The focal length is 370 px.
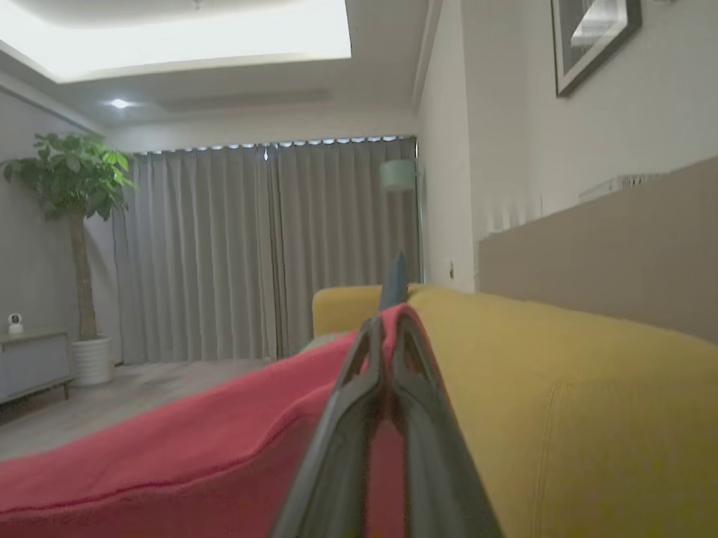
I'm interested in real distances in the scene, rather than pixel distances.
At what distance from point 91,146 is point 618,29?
3.492 m

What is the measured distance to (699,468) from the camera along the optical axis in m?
0.288

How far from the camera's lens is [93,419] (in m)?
2.161

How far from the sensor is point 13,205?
9.011ft

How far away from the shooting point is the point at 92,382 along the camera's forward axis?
2.930 meters

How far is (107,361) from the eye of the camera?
305.6 cm

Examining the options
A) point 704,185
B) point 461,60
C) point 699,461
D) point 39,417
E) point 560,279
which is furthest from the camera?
point 39,417

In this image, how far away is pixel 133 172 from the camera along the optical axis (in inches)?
149.36

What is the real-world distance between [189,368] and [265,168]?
201.1 cm

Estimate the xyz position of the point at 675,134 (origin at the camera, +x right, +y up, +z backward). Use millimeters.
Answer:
(729, 312, -809)

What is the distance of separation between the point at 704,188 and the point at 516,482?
461 mm

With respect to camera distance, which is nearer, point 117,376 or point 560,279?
point 560,279

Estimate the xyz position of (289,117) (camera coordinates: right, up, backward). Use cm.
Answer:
(-65.5, 144.2, -369.9)

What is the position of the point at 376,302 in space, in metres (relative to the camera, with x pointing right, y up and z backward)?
(0.125, -0.242, -2.586)

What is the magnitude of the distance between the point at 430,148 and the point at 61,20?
2.462 m

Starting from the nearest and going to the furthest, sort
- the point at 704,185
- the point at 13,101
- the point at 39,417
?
the point at 704,185
the point at 39,417
the point at 13,101

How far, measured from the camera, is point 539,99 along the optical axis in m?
1.529

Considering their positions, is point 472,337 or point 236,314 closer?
point 472,337

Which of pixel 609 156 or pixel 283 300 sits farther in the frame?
pixel 283 300

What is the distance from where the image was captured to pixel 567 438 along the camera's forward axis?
317 millimetres

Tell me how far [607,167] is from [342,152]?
2894mm

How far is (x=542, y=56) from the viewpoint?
58.92 inches

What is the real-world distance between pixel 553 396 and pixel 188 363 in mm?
3766
